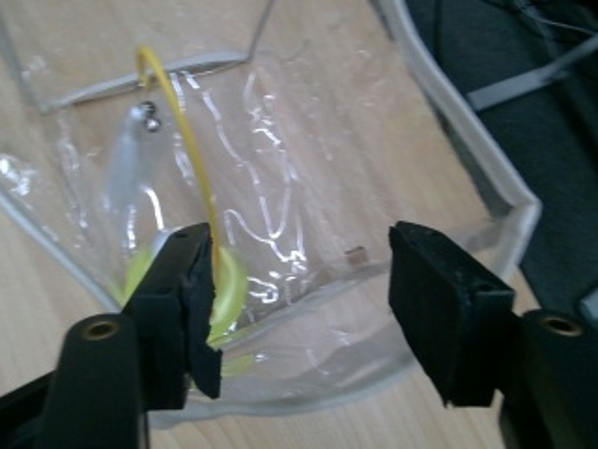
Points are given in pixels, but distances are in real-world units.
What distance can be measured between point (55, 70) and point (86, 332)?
35.3cm

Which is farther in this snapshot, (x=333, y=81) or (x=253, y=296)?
(x=333, y=81)

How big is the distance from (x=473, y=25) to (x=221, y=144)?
156.1 centimetres

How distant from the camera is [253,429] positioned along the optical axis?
325mm

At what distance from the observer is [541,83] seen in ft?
5.200

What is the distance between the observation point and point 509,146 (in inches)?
58.73

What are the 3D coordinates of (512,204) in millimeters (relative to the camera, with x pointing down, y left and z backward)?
(-9, -97, -192)

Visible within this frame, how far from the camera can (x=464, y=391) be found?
2.97 inches

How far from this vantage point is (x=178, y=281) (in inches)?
2.83

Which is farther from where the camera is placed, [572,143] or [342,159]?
[572,143]

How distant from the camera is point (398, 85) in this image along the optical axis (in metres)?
0.461

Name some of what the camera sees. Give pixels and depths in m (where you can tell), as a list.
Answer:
- bag [313, 169]: 0.396 m
- thin yellow cord [182, 113]

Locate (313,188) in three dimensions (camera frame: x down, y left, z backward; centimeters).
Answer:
(-3.5, -1.3, -39.1)

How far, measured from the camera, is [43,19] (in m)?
0.335

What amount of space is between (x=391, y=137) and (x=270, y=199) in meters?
0.158

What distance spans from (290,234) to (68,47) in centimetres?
25.5

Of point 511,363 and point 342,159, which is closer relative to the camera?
point 511,363

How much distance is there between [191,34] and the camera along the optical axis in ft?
1.250
